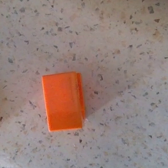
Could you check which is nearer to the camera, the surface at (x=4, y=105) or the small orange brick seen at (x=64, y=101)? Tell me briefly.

Closer: the small orange brick seen at (x=64, y=101)

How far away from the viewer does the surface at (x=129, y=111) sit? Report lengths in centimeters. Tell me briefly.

About 15.2cm.

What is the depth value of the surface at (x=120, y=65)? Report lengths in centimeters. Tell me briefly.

Estimated at 15.2cm.

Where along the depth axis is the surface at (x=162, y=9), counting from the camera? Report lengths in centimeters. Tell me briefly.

Depth: 14.9cm.

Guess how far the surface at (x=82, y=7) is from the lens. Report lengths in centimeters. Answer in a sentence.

It's about 15.3cm away.

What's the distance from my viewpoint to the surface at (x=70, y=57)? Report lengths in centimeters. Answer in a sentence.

It's 15.4cm away.

